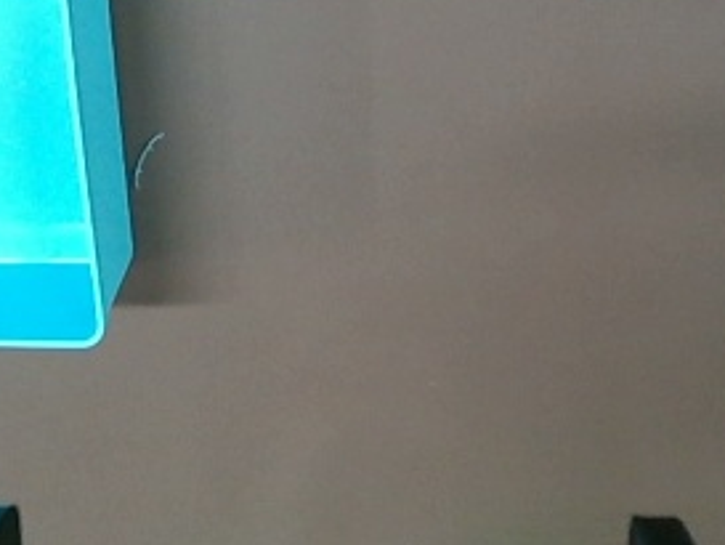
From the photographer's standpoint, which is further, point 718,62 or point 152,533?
point 152,533

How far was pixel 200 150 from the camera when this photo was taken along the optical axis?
2.164ft

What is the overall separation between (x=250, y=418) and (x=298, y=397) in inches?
1.51

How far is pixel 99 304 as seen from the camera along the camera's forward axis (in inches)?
24.40

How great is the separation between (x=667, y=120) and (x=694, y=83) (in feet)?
0.092

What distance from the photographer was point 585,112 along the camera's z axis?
0.636 metres

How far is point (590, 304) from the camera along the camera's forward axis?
2.258 feet

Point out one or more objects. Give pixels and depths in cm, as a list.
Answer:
- brown worktop (649, 14): 61.0 cm
- teal bin (80, 43): 57.2 cm

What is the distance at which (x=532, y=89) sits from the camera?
2.075ft

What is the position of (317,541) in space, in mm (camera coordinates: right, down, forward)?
(-33, 195, 775)

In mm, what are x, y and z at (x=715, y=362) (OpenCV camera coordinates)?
(241, 61, 701)

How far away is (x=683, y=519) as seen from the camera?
2.467ft

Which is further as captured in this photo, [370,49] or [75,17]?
[370,49]

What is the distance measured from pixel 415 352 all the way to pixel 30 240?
269 millimetres

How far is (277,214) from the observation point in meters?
0.674

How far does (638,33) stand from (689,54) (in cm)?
3.4

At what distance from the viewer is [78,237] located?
689 millimetres

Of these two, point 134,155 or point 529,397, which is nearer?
point 134,155
